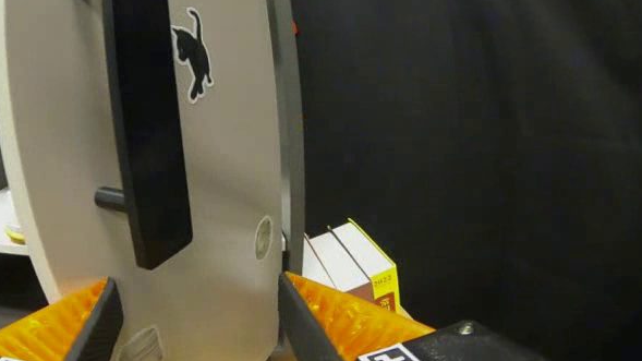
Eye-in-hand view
Quick one: depth of the point at x=360, y=163 in cm? A rough figure will do. Leave out the unit.
Answer:
85
Of the point at x=440, y=298 and the point at x=385, y=32, which one is farther from the camera?
Answer:
point at x=440, y=298
Please compute the straight-line distance between the point at x=360, y=163 and the point at x=445, y=132. Give it in cm. A rough figure will do. Leave out the unit.
Answer:
27
